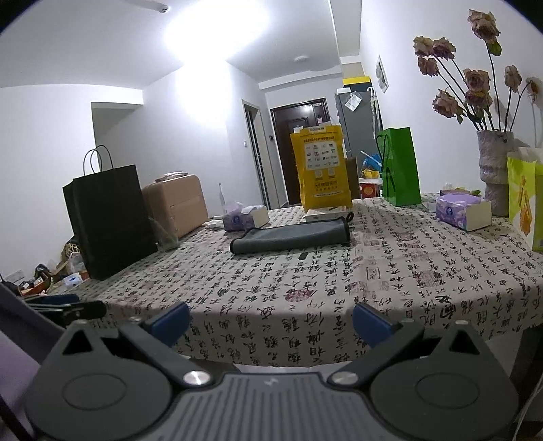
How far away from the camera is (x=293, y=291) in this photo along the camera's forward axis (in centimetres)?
40.2

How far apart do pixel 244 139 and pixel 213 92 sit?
897 mm

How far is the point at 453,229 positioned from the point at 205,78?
11.665 feet

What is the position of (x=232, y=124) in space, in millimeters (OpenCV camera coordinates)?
(-565, -1685, 3218)

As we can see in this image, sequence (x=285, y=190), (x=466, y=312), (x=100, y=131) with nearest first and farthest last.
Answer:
(x=466, y=312) → (x=100, y=131) → (x=285, y=190)

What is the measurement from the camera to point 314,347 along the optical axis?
1.098ft

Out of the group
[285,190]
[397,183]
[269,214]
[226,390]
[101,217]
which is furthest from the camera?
[285,190]

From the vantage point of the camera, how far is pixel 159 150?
3345 mm

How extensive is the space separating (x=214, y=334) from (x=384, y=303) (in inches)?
10.53

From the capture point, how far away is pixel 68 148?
2.008 m

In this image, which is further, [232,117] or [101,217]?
[232,117]

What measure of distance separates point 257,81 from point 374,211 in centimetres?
468.3

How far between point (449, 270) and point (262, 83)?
5216mm

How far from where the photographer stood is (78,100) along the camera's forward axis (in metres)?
2.023

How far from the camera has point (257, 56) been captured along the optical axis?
3127mm

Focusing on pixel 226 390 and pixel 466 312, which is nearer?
pixel 226 390

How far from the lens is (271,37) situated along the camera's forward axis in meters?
2.581

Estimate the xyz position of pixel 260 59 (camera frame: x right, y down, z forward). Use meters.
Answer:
(-0.191, -2.994, 3.264)

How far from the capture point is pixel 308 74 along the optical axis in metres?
4.049

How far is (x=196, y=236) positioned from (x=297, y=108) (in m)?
4.656

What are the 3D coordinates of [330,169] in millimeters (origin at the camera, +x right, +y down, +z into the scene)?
(198, -261, 829)

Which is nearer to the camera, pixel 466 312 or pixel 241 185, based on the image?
pixel 466 312

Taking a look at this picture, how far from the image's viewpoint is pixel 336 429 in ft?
0.127
